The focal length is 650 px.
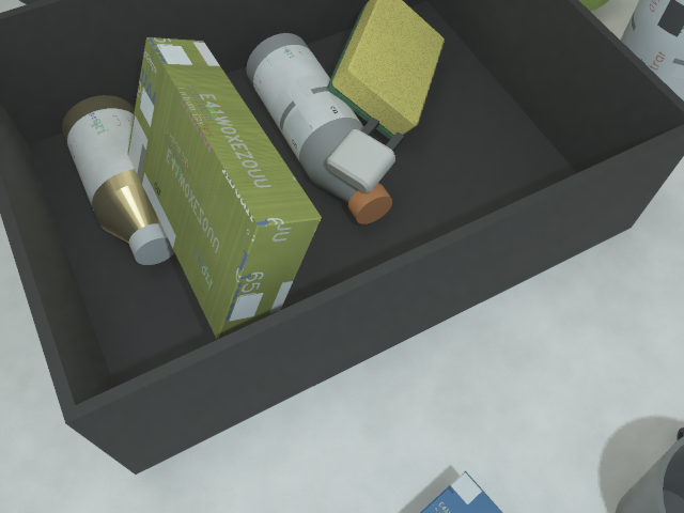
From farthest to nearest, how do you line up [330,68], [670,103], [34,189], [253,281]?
[330,68] > [34,189] > [670,103] > [253,281]

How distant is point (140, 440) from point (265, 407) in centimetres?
8.7

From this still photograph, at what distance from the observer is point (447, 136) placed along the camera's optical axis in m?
0.543

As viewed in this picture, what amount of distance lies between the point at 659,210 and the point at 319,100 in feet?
0.920

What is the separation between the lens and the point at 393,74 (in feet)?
1.634

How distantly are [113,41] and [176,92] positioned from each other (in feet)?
0.531

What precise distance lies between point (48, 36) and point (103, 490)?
1.045 feet

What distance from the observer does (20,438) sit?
1.380ft

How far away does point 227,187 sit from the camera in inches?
13.31

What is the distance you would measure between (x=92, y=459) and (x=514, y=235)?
30.1cm

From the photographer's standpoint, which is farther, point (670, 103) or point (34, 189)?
point (34, 189)

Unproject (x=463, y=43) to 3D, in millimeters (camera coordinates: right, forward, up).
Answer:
(112, 597, 197)

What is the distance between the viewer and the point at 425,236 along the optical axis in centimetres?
49.4

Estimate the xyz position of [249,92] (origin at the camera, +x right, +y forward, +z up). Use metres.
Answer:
(-0.081, 0.567, 0.144)

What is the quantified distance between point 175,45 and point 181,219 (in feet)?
0.366

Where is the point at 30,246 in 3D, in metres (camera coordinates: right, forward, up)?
(-0.178, 0.370, 0.006)

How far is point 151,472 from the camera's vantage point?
0.410 m

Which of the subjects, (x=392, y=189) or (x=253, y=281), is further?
(x=392, y=189)

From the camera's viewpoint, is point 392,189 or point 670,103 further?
point 392,189

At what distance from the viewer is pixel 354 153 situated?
45.1 cm

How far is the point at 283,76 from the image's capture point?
0.503 meters

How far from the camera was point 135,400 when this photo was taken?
0.321 meters

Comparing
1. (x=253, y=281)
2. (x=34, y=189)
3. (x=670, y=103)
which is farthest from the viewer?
(x=34, y=189)
